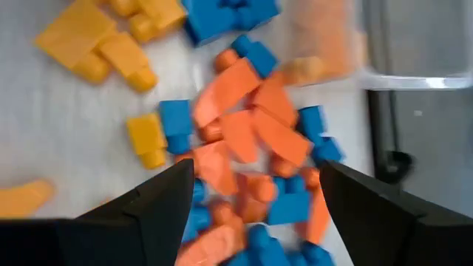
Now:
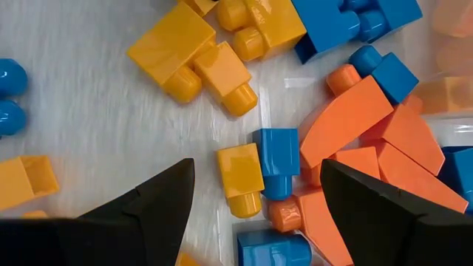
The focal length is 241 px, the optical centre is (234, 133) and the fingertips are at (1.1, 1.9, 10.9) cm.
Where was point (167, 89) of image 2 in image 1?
[77, 73]
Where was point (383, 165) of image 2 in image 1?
[254, 123]
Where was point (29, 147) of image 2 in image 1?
out of view
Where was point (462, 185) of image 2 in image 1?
[309, 131]
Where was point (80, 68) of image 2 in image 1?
out of view
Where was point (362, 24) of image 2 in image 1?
[238, 17]
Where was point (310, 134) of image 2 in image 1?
[200, 104]
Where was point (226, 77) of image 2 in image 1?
[127, 61]
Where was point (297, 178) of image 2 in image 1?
[193, 137]
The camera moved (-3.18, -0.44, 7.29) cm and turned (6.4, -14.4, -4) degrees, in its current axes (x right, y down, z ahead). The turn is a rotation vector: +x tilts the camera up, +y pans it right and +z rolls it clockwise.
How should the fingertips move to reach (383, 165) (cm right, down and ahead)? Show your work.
Match in image 1: (254, 123)
Lens distortion: small
With the camera's turn undone = (254, 123) rotated by (-6.4, 14.4, 4) degrees = (318, 154)
Parallax in x = 318 − 383 = -65 px
Pixels from centre = 318 − 234 = 84 px
Depth = (focal length × move right − pixels from centre × move ahead) / parallax = (241 × (-3.18) − 84 × 7.29) / (-65) = (-766.38 − 612.36) / (-65) = -1378.74 / (-65) = 21.2 cm
Right of the camera = (x − centre x) × depth / focal length = (383 − 234) × 21.2 / 241 = 13.1 cm
Down from the camera = (y − centre y) × depth / focal length = (165 − 133) × 21.2 / 241 = 2.8 cm
From the fingertips = (right, down, depth) − fingertips = (13.1, 2.8, 21.2) − (1.1, 1.9, 10.9) = (12.0, 0.9, 10.3) cm
If I closed now, would that point be between the fingertips? no
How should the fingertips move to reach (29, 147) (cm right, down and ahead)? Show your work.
Match in image 1: out of view, so can't triangulate
Depth ≈ 19.4 cm
Right of the camera ≈ -16.8 cm
Down from the camera ≈ 1.1 cm
From the fingertips = (right, down, depth) − fingertips = (-16.8, 1.1, 19.4) − (1.1, 1.9, 10.9) = (-17.9, -0.8, 8.5) cm
If I closed now, would that point be between the fingertips? no
